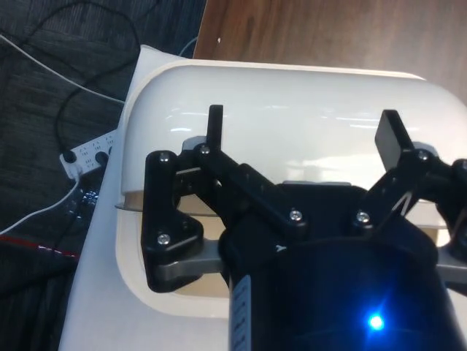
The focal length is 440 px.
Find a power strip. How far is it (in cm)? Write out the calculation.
Location: (86, 151)
Endpoints: (86, 143), (98, 167)
Span in pixels = √((98 − 86)² + (167 − 143)²) = 27 px
Actual span ≈ 8.4 cm
Depth = focal length × actual span ÷ span in pixels = 440 × 8.4 ÷ 27 = 136.9 cm
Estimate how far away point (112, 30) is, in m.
1.43
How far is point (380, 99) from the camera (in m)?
0.38
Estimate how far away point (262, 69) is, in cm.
39.6
